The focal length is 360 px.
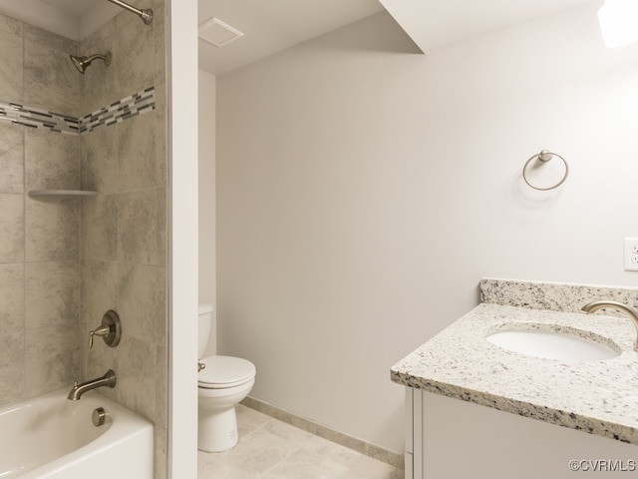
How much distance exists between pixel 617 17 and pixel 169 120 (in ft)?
5.00

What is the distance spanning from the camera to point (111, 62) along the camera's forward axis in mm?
1504

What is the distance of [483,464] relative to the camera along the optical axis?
744mm

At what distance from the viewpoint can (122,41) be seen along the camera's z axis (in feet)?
4.74

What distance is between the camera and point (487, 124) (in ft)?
5.29

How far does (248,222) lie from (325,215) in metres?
0.64

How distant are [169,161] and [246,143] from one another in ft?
4.31

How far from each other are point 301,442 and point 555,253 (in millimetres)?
1691

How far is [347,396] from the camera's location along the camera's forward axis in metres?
2.06

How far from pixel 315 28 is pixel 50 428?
94.4 inches

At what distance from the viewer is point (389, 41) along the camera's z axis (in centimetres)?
187

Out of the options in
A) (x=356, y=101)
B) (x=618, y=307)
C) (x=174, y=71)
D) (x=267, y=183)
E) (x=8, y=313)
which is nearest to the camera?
(x=618, y=307)

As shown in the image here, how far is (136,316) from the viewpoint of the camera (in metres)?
1.39

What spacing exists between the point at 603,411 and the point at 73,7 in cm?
234

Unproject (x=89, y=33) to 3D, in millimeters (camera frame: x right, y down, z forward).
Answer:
(-1070, -958, 1655)

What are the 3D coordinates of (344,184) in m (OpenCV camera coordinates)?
(0.15, -0.32, 2.05)

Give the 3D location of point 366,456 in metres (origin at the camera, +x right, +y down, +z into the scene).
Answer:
(0.26, 1.20, 1.96)

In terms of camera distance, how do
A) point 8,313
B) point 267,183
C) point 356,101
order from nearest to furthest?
point 8,313, point 356,101, point 267,183

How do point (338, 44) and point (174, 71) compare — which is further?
point (338, 44)

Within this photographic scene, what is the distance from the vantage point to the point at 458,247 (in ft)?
5.57

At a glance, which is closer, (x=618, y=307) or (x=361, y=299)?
(x=618, y=307)

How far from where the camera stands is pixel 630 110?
134 centimetres
